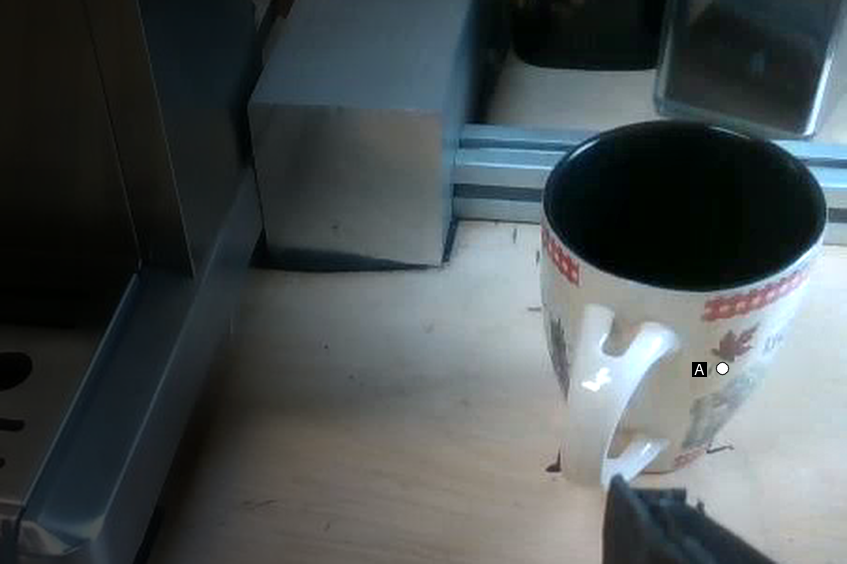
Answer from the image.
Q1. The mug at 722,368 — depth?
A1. 34.3cm

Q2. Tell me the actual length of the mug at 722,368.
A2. 11.4cm

